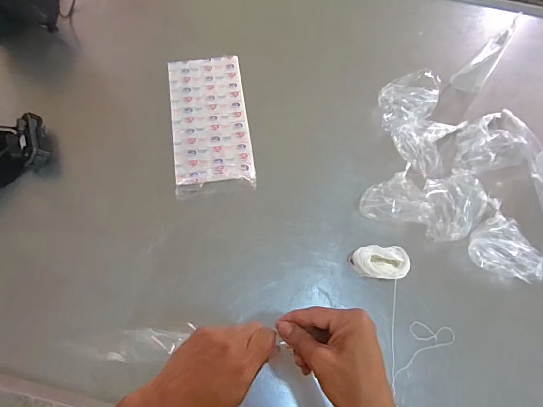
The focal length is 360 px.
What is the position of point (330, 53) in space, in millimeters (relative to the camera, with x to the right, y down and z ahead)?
(140, -356, 865)

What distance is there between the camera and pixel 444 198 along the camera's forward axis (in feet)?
2.19

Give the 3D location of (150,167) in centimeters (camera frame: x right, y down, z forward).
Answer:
(-23.6, -7.0, 71.1)

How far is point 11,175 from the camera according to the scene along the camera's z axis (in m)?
0.69

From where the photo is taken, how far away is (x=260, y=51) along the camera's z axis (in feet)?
2.83

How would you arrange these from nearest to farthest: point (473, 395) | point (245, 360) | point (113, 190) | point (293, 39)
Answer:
point (245, 360), point (473, 395), point (113, 190), point (293, 39)

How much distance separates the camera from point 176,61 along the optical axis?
82.8cm

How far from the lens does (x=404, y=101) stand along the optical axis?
2.496 feet

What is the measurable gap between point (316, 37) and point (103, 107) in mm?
517

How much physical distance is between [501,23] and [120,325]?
108.2 centimetres

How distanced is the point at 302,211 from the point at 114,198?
358 millimetres

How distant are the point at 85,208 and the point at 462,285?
2.320 feet

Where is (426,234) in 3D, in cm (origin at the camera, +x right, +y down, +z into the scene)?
(28.9, 5.8, 67.9)

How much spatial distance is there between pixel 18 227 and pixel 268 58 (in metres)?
0.63

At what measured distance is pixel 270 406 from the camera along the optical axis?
565 millimetres

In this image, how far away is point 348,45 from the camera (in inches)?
34.34

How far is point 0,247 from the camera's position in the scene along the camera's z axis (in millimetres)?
655

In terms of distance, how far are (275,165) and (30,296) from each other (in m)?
0.49

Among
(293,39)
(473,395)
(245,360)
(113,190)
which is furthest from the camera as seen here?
(293,39)

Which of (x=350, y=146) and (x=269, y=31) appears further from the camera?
(x=269, y=31)

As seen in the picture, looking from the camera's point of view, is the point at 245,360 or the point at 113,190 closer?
the point at 245,360

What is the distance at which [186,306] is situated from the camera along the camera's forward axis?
619 millimetres

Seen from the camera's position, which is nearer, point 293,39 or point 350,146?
point 350,146
